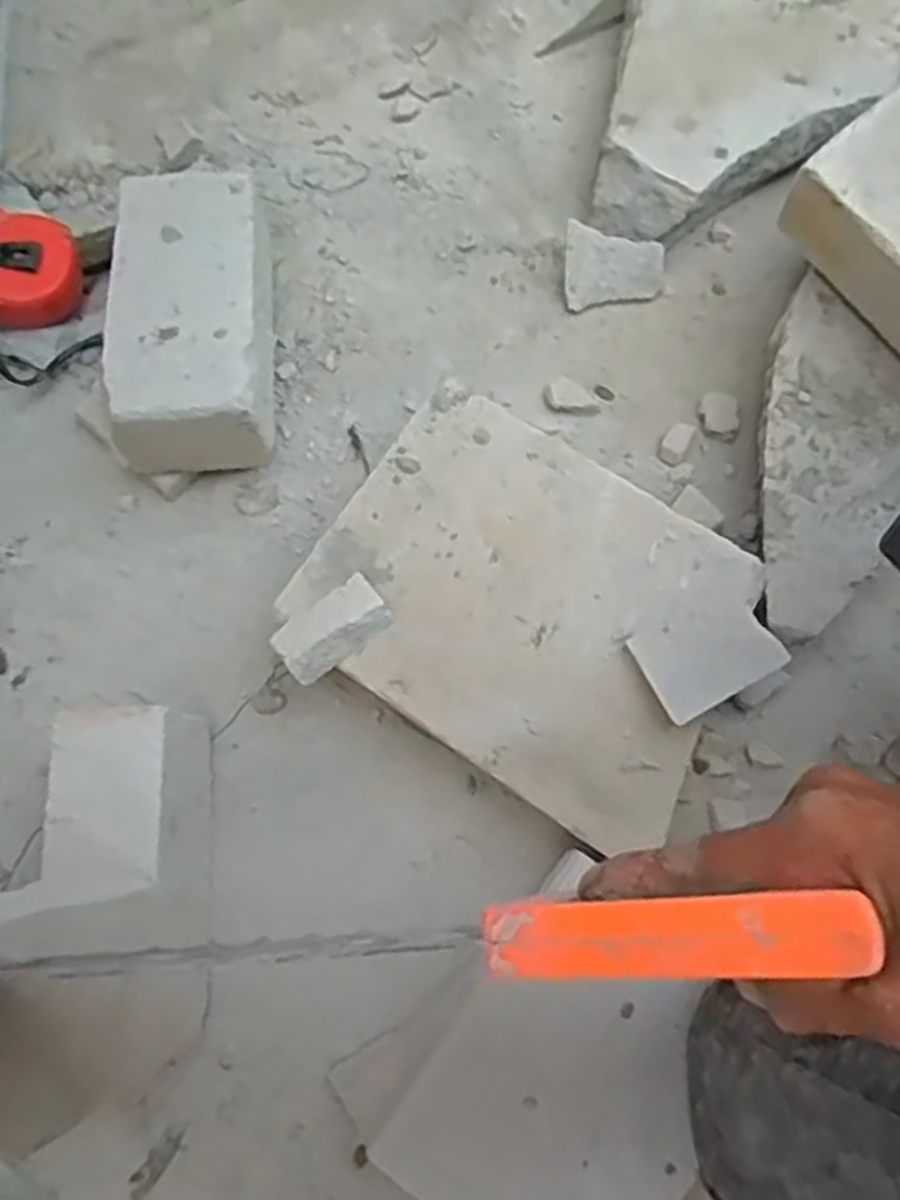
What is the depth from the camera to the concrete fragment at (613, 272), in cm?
68.3
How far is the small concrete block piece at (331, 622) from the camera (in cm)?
54.7
